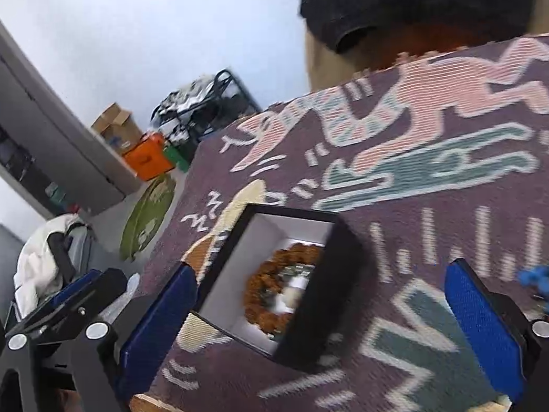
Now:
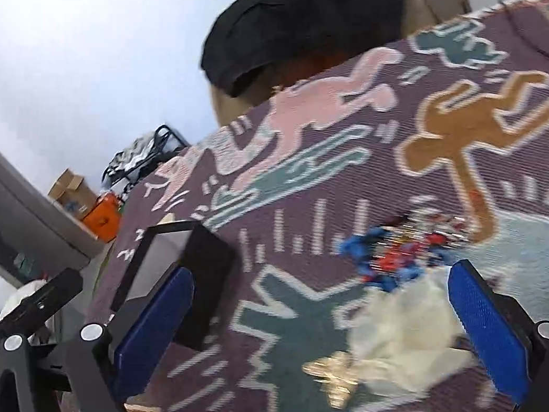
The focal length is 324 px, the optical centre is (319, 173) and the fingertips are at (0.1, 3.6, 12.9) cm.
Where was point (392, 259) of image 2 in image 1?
out of view
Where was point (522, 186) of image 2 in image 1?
out of view
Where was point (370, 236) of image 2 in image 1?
out of view
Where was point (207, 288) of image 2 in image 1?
[328, 295]
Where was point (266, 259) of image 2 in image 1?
[412, 271]
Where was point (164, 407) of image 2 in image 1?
out of view
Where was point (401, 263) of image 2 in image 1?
out of view
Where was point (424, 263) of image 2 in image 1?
out of view
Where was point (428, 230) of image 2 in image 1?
out of view
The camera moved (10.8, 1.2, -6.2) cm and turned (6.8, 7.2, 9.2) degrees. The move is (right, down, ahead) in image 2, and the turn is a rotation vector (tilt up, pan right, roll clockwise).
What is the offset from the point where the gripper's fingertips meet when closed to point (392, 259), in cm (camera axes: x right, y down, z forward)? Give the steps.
Same point in image 1: out of view, so can't triangulate
Depth by eye ≈ 21.1 cm
Right of the camera ≈ 5.0 cm
Down from the camera ≈ 5.8 cm
Offset = (right, down, depth) - fingertips = (5.0, 5.8, 21.1) - (0.1, 3.6, 12.9) = (4.9, 2.2, 8.2) cm
Between the fingers? no
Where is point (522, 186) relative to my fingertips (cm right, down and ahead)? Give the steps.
Same point in image 1: out of view, so can't triangulate
Depth by eye ≈ 21.2 cm
Right of the camera ≈ 15.6 cm
Down from the camera ≈ 0.9 cm
Offset = (right, down, depth) - fingertips = (15.6, 0.9, 21.2) - (0.1, 3.6, 12.9) = (15.5, -2.7, 8.3) cm
Between the fingers? no
